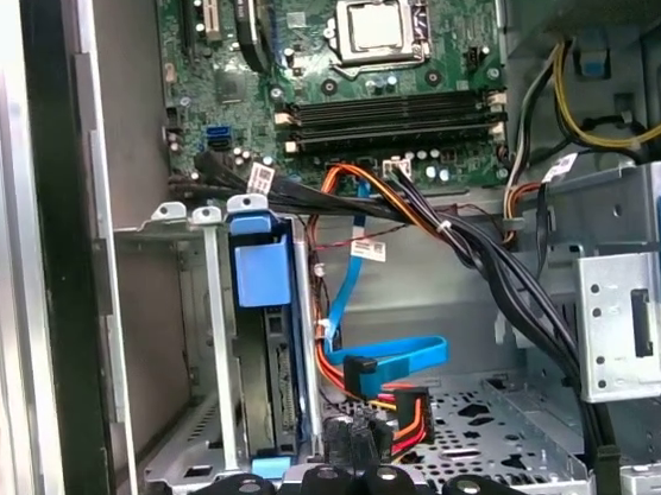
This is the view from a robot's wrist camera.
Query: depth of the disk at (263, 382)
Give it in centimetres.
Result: Around 20.5cm.
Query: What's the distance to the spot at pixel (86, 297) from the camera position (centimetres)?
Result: Looks like 18.3cm.
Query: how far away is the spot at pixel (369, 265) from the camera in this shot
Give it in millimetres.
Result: About 359mm from the camera.
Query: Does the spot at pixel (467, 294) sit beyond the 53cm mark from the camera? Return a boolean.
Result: false
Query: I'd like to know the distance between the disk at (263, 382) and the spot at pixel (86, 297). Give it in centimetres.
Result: Close to 8.1cm.
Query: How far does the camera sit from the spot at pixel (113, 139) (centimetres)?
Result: About 24.8cm.
